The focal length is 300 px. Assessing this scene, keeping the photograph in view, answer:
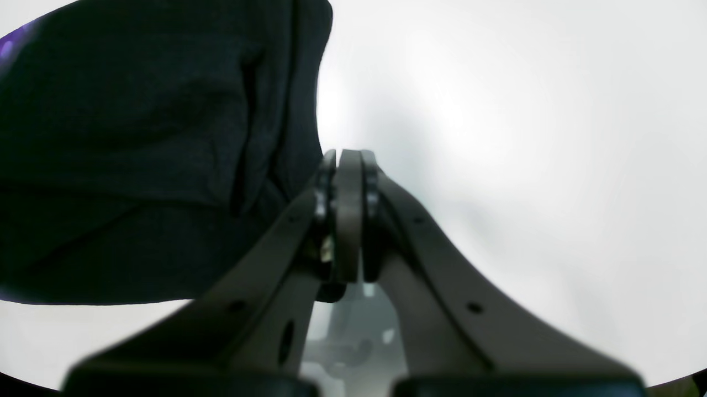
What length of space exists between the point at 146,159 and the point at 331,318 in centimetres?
14.9

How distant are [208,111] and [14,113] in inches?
4.72

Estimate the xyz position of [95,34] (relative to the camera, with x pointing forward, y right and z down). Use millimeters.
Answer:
(194, -169, -107)

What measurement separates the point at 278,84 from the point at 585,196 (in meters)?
0.20

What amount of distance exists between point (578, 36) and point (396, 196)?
7.19 inches

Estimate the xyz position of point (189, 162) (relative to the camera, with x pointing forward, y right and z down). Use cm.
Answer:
(18.2, -10.0, -2.2)

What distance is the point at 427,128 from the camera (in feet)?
0.63

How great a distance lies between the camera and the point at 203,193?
0.592 feet

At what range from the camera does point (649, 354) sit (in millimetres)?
191

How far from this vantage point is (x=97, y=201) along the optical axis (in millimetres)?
183

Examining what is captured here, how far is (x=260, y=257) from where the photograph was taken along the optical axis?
0.07 m

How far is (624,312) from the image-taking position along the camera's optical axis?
19.0cm

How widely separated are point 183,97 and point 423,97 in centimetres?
15.0

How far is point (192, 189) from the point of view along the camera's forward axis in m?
0.18

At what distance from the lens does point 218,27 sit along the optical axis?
0.19 metres

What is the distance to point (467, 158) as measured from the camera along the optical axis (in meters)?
0.19

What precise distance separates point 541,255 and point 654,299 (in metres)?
0.08

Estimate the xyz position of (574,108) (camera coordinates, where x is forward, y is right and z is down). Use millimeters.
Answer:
(186, 136, -56)
